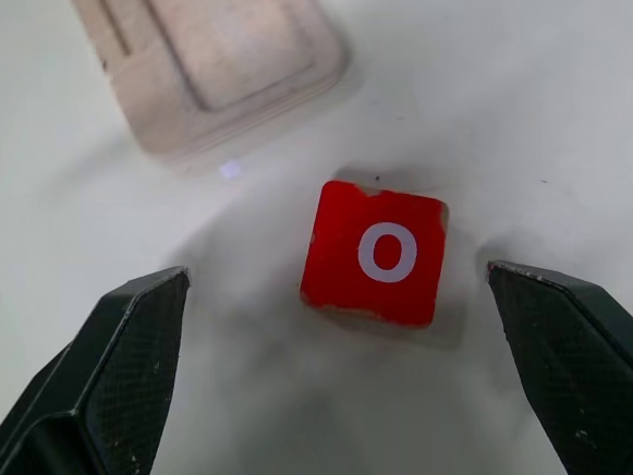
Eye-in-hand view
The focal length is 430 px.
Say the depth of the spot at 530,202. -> It's roughly 13.0 centimetres from the lens.
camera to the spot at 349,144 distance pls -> The camera is 13.5 centimetres from the spot at 349,144.
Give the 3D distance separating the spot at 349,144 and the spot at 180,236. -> My estimate is 5.9 centimetres.
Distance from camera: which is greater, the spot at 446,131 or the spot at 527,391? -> That's the spot at 446,131.
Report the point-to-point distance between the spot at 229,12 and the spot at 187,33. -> Around 1.6 centimetres.
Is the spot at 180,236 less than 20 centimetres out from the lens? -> yes
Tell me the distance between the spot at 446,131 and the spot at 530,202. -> Roughly 3.3 centimetres.
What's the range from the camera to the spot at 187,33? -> 14.3 centimetres from the camera.
